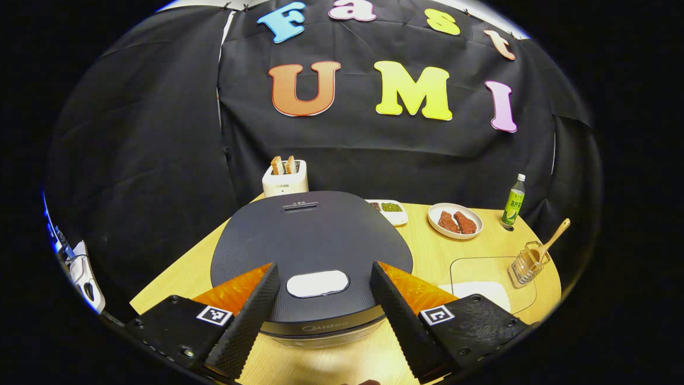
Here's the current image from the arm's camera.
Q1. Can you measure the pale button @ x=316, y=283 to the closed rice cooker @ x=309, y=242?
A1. About 5.5 cm apart.

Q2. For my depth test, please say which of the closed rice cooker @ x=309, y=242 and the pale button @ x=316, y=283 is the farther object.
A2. The closed rice cooker lies farther out.

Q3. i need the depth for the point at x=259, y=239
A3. I'd estimate 18.0 cm.

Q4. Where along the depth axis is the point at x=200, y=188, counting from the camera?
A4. I'd say 65.9 cm.

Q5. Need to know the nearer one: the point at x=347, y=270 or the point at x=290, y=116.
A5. The point at x=347, y=270, by the look of it.

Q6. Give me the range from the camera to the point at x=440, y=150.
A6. Depth: 66.9 cm.

